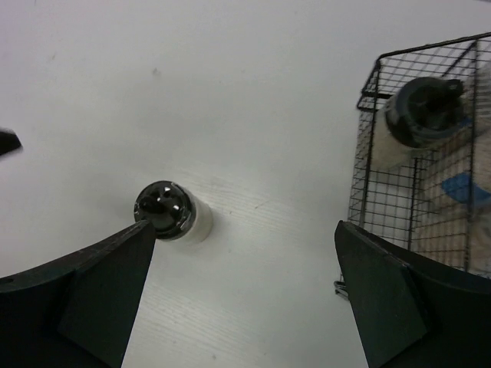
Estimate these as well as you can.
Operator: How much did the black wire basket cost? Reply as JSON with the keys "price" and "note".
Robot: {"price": null, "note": "The price can't be told from the photo."}
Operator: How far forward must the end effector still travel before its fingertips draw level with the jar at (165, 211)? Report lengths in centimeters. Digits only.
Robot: 9.7
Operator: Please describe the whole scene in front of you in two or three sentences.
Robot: I'm looking down at a pale surface, with two dark gripper fingers at the bottom of the view. A light-colored container with a shiny black top stands on the surface between them. On the right is a black wire basket holding another dark-topped container and some other items.
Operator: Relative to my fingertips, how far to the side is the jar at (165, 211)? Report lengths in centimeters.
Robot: left: 8.0
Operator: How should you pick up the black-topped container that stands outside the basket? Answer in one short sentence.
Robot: Center it between the fingers and close them gently around its sides.
